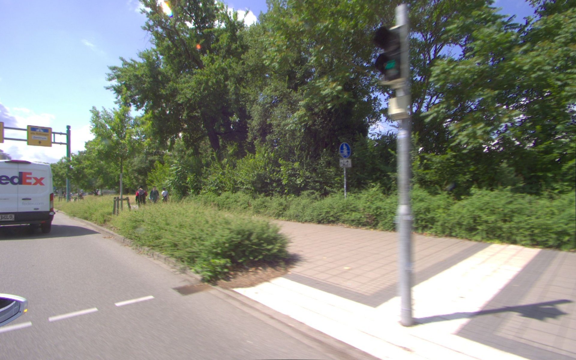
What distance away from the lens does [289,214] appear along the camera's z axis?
13.0 meters

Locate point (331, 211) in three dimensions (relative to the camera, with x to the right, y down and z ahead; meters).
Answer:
(1.65, 0.97, 11.39)

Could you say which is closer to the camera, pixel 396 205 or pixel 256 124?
pixel 396 205

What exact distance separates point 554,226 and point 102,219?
15.4 metres

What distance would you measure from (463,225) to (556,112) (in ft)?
13.8

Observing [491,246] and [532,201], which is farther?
[532,201]

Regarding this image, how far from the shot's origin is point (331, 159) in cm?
1326

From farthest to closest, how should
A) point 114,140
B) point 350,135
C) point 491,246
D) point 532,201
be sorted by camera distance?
point 350,135 → point 114,140 → point 532,201 → point 491,246

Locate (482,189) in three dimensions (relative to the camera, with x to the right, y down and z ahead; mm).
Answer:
(6018, 105, 9147)

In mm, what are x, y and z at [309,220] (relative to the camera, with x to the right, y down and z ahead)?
(847, 1357, 12036)

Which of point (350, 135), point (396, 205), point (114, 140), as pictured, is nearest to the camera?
point (396, 205)

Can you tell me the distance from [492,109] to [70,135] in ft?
112

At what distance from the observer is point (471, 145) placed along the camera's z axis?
7990mm

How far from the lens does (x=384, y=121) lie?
1742 centimetres

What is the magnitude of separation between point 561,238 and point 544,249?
391 mm

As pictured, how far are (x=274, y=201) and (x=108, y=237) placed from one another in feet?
23.9

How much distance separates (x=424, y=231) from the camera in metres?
8.70

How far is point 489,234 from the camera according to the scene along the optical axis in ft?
24.8

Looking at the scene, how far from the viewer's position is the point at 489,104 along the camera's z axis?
864 centimetres

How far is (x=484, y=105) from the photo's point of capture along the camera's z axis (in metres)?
8.69

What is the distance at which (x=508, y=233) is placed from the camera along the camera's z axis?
713cm

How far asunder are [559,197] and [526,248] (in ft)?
7.48

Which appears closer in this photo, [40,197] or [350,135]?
[40,197]
